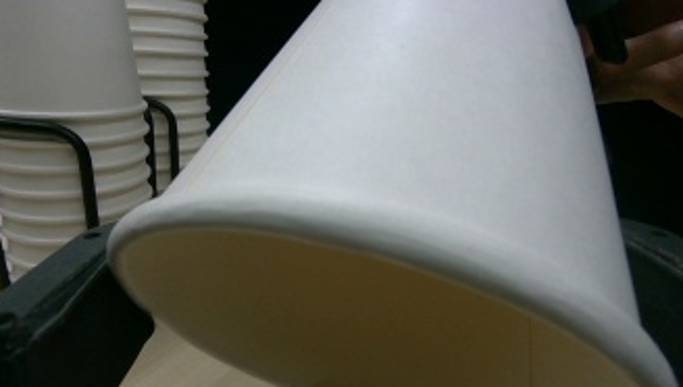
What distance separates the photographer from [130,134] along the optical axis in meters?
0.257

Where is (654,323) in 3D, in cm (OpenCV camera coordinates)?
(4.9, 2.0, 7.1)

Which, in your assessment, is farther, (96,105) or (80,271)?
(96,105)

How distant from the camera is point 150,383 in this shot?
23.6 centimetres

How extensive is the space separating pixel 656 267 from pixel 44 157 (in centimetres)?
26.2

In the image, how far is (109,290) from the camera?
0.071 meters

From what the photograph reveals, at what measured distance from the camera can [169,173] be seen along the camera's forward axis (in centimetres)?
33.8

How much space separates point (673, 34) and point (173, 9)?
295 mm

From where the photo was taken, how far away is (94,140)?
9.40 inches

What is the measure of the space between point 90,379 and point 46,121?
0.673 ft

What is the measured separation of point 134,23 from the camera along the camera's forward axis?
0.299m

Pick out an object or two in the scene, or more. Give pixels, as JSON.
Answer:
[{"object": "cup", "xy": [429, 105]}]

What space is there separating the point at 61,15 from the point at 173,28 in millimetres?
99

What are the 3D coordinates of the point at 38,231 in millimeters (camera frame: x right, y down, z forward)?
(-168, 21, 244)

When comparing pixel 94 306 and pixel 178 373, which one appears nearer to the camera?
pixel 94 306

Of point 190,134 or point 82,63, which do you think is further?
point 190,134

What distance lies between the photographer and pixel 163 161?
1.095ft

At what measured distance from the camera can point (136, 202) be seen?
0.271 meters
